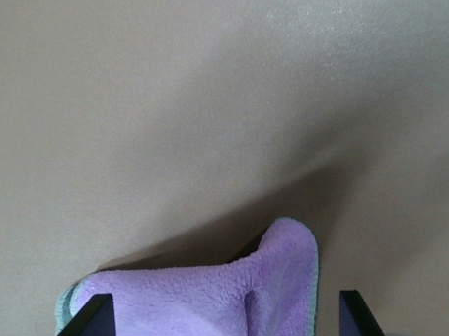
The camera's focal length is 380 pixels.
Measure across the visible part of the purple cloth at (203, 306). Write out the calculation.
Physical size ≈ 16.1 cm
Endpoints: (57, 311), (314, 303)
Size in pixels = √((314 - 57)² + (311 - 303)²) = 257 px
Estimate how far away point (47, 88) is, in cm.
21.5
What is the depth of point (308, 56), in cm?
18.9
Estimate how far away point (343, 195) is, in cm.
20.4
